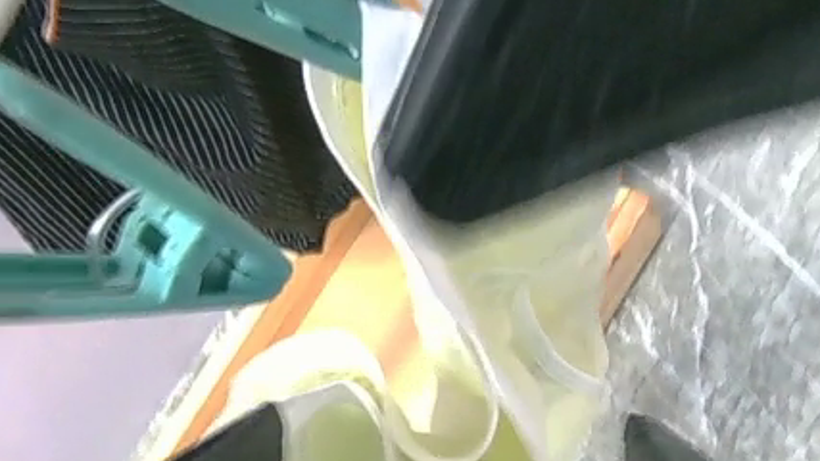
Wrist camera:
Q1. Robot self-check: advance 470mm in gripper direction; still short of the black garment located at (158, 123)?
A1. no

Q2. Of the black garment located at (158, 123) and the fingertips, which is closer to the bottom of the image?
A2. the fingertips

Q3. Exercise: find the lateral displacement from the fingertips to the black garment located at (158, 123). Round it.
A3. left 6in

